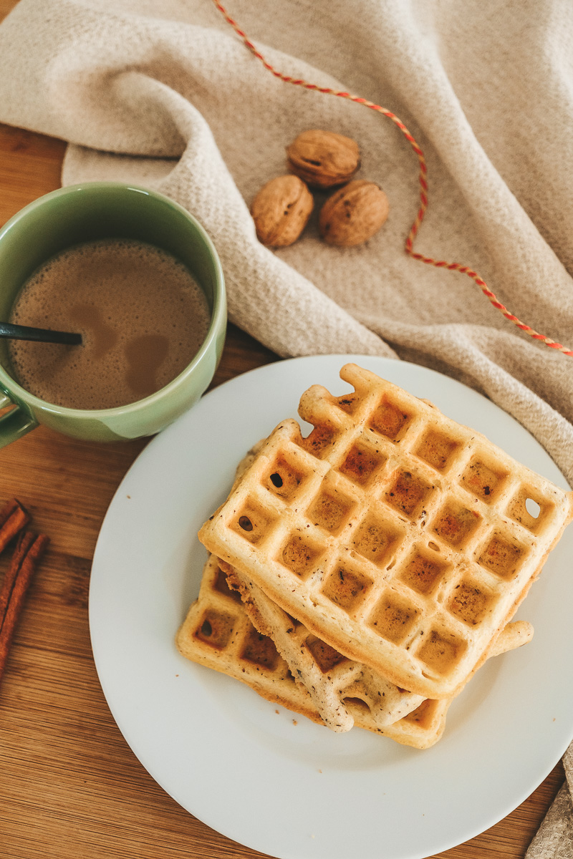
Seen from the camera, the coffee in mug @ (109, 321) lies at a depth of 373 millimeters.
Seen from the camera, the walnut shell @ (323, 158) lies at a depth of 427 millimeters.
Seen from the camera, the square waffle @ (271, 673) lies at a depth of 369 millimeters.
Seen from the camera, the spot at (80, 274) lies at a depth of 380 millimeters.
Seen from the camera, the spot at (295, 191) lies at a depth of 423 millimeters.
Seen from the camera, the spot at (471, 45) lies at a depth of 457 millimeters.
